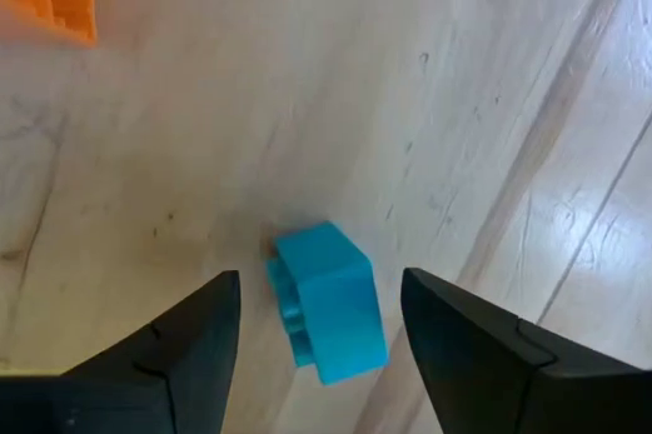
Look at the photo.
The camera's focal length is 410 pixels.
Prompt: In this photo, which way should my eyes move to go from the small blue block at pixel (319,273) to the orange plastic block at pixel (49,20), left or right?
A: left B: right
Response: A: left

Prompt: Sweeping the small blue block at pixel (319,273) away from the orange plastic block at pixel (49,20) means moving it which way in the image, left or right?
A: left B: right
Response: B: right

